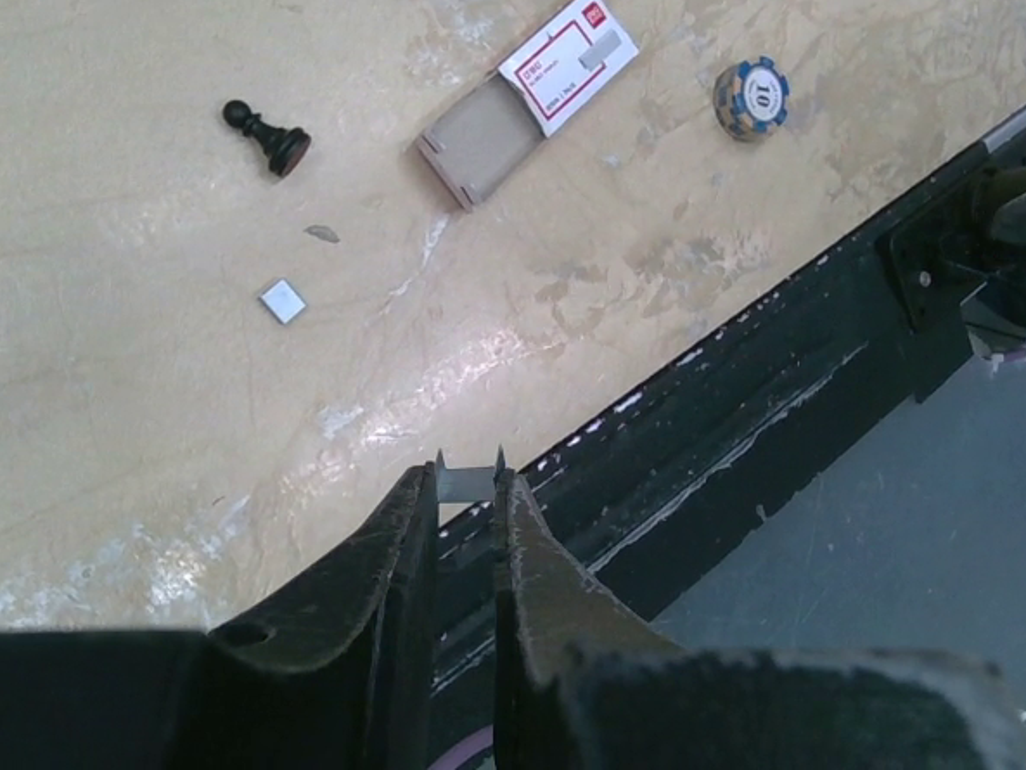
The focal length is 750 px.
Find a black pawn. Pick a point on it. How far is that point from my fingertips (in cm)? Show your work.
Where the fingertips would meet: pixel (466, 483), depth ≈ 14.8 cm
Black pawn: pixel (282, 142), depth ≈ 28.4 cm
Forward = object depth - fingertip depth = 28.4 - 14.8 = 13.6 cm
Right of the fingertips ≈ -7.8 cm
Down from the fingertips ≈ -10.8 cm
Total distance = sqrt(forward^2 + right^2 + down^2) = sqrt(13.6^2 + (-7.8)^2 + (-10.8)^2) = 19.0 cm
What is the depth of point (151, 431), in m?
0.285
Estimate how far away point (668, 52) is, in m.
0.382
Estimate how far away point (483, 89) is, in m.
0.335
